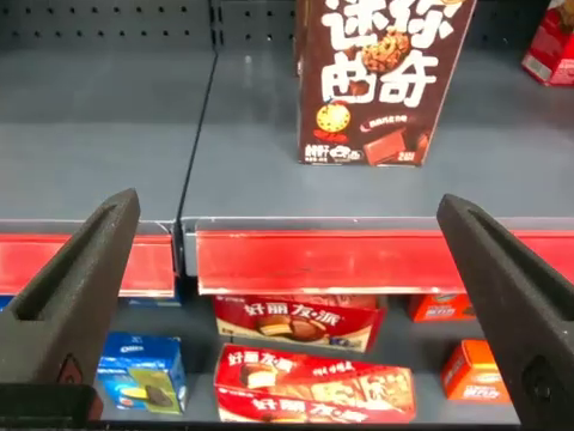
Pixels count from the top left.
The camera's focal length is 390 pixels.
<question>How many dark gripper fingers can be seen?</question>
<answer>Two</answer>
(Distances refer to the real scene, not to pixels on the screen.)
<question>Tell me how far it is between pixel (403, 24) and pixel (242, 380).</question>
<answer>16.5 inches</answer>
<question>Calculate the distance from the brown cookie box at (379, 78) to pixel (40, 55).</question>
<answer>15.7 inches</answer>
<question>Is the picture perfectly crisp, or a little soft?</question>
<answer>A little soft</answer>
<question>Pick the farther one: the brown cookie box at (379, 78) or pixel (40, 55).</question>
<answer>Pixel (40, 55)</answer>
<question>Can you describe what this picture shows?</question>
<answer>A gripper with two dark fingers faces grey store shelves with red edge strips, holding a brown cookie box above and several red, blue and orange snack packages below.</answer>
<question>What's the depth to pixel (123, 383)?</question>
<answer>19.5 inches</answer>
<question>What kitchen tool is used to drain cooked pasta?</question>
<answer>A colander</answer>
